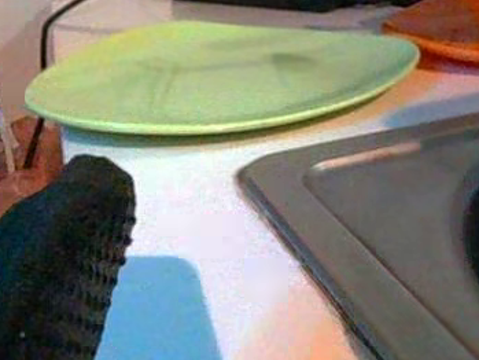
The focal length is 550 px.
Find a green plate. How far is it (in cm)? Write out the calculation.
Position in the image: (173, 79)
Opposite edges: (36, 78), (401, 78)
Size in pixels = 401 - 36 = 365 px
Actual size ~ 22.2 cm
Distance = focal length * actual size / size in pixels = 550 * 22.2 / 365 = 33.5 cm
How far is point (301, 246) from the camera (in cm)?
17.3
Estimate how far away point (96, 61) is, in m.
0.388
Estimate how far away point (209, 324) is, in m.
0.152
